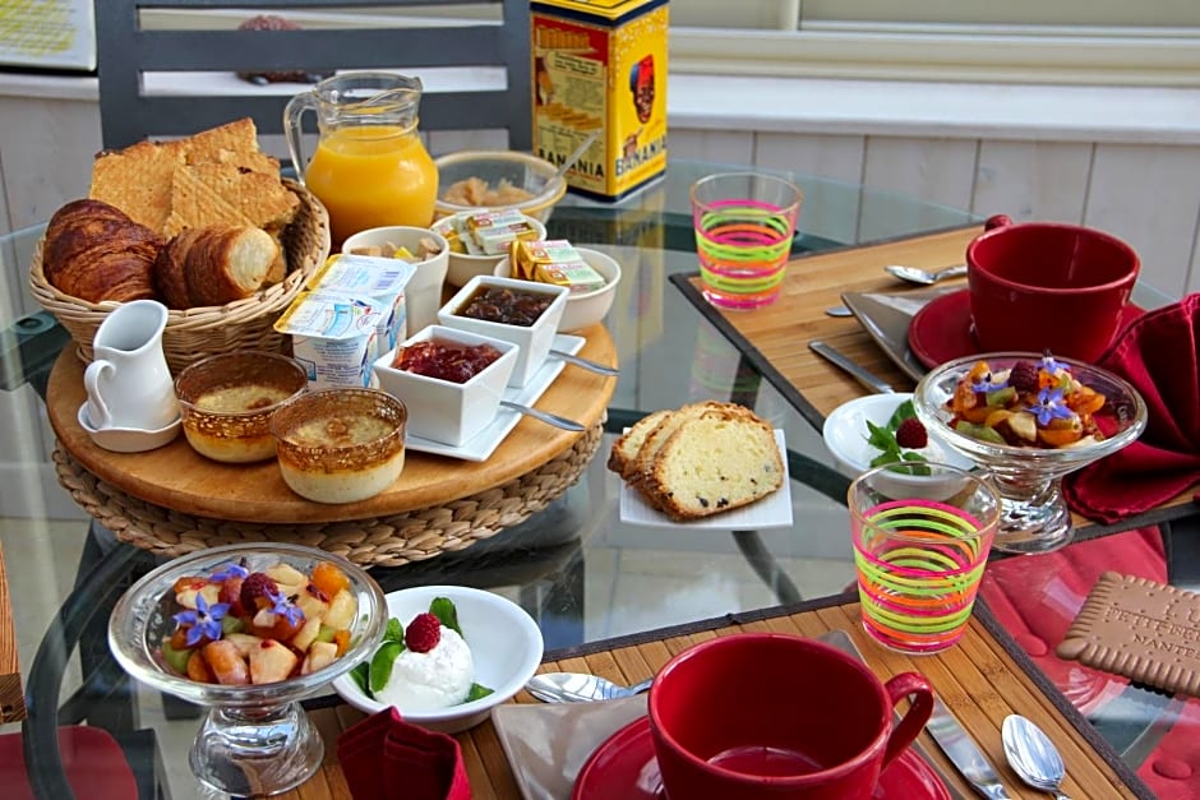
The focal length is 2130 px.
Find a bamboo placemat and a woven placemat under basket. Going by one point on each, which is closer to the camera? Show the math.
Bamboo placemat: at (810, 318), depth: about 162.5 cm
Woven placemat under basket: at (337, 535), depth: about 134.5 cm
Depths: 134.5 < 162.5
Answer: woven placemat under basket
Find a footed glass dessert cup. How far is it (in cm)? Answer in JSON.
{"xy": [1051, 421], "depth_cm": 133.9}
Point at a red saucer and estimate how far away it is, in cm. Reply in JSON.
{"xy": [958, 332], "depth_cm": 155.3}
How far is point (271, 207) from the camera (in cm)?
154.9
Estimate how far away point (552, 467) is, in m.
1.42
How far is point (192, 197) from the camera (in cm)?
155.2
